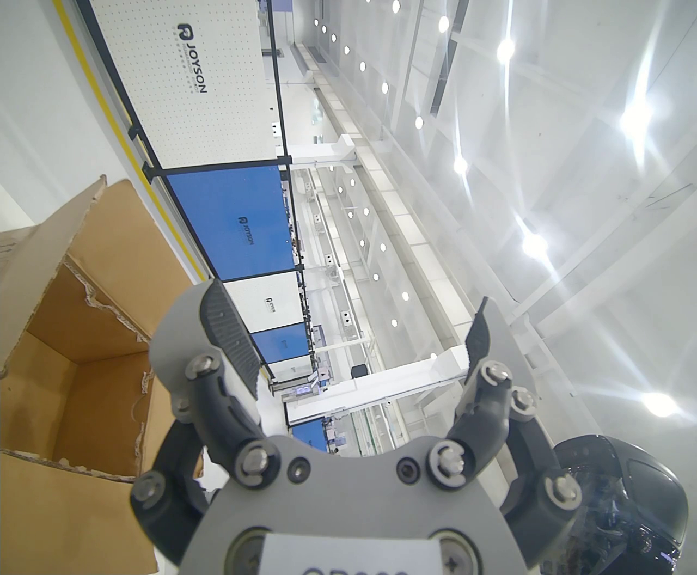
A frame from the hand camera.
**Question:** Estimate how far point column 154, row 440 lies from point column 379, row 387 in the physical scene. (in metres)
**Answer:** About 6.80 meters.

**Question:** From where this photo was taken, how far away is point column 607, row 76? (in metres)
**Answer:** About 2.98 meters.

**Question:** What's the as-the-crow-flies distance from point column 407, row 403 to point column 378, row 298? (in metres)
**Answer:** About 3.36 meters.

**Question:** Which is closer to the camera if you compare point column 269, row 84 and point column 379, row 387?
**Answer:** Point column 269, row 84.

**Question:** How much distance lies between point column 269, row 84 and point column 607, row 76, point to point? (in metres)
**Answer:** About 4.29 meters.

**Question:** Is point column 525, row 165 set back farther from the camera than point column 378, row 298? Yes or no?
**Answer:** No.

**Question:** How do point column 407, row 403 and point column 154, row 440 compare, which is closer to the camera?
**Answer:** Point column 154, row 440.

